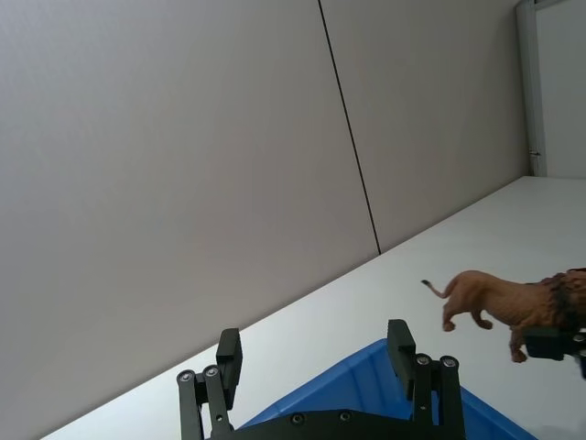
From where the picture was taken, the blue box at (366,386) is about 0.330 m away.
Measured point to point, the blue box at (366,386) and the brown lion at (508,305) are 0.160 m apart.
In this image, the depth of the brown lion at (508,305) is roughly 0.226 m.
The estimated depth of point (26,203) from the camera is 0.406 m.
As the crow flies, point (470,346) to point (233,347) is 0.332 m.
